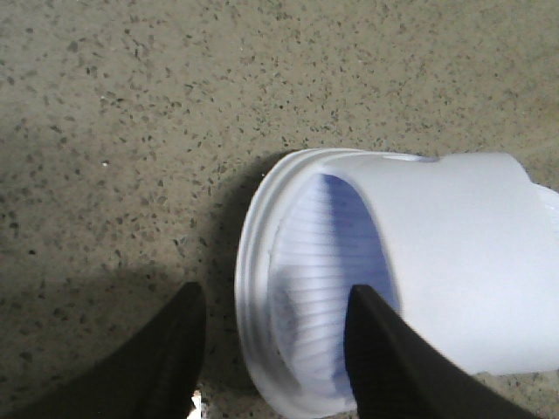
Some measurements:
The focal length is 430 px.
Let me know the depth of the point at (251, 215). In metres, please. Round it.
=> around 0.14 metres
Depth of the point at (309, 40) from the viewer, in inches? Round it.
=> around 8 inches
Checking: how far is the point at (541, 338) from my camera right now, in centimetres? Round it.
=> around 16 centimetres
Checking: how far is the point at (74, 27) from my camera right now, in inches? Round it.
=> around 6 inches
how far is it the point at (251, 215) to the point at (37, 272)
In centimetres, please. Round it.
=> around 6 centimetres
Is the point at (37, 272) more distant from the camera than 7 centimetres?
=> yes
